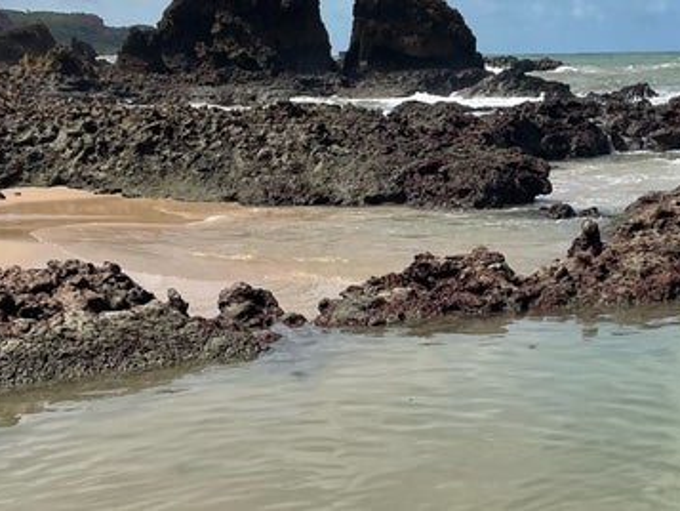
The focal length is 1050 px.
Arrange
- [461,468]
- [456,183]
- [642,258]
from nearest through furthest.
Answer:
[461,468] < [642,258] < [456,183]

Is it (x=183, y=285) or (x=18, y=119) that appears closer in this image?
(x=183, y=285)

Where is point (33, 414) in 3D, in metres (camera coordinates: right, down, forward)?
(-1.93, 1.01, 6.88)

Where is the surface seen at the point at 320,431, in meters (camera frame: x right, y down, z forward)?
(-0.11, 1.06, 6.38)

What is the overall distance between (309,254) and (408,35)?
2146 inches

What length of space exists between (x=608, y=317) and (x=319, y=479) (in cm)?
444

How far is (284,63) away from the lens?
2634 inches

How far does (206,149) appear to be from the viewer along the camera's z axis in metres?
20.6

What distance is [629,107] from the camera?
106ft

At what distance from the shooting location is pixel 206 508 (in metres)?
5.30

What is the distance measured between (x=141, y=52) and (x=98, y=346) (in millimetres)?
62052

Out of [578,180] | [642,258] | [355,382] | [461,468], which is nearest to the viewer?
[461,468]

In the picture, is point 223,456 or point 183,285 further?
point 183,285

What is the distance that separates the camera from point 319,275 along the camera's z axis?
11845mm

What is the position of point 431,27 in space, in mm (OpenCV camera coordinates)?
(5780, -14389, 66127)

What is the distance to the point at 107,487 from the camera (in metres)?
5.63

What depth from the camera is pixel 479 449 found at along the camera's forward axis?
19.5 ft

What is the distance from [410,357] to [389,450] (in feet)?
6.92

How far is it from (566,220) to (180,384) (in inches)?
396

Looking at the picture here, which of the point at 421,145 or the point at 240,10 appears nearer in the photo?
the point at 421,145

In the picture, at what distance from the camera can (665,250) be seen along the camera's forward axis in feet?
34.0

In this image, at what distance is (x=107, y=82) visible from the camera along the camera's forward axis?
188 ft

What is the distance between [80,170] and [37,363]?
13.9m
